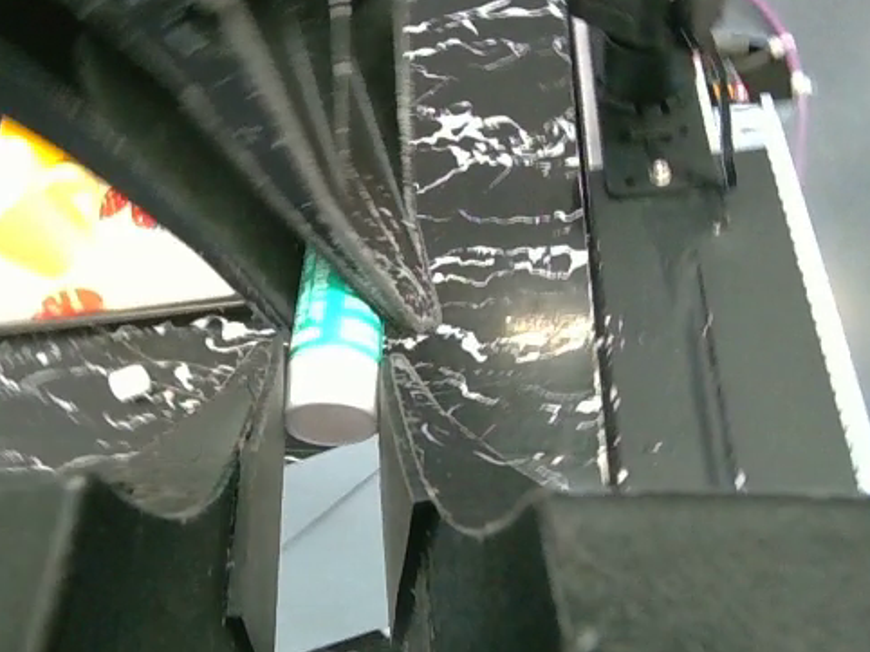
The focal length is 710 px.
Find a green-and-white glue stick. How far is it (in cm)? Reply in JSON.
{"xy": [338, 333], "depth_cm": 13.8}
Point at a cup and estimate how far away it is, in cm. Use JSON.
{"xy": [26, 210], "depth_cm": 52.1}
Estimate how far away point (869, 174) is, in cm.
45.1
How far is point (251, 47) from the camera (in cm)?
11.4
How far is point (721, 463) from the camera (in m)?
0.387
